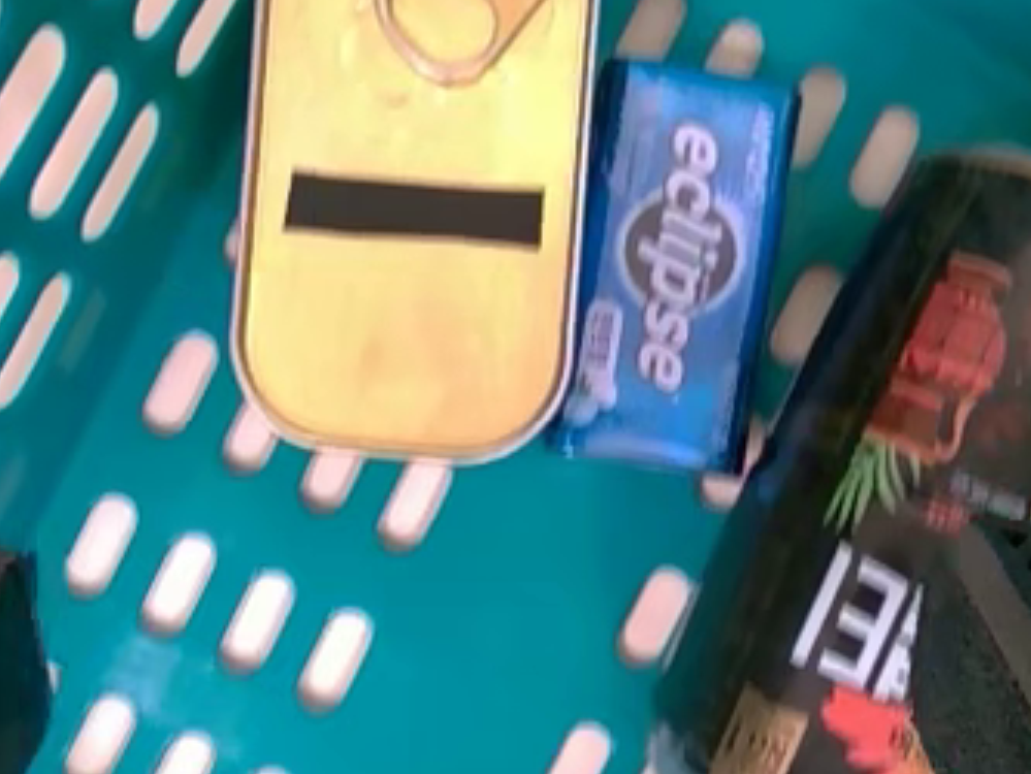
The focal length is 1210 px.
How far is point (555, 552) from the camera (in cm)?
25.4
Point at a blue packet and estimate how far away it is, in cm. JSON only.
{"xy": [636, 363], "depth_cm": 23.0}
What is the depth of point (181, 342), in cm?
24.5
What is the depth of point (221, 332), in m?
0.246
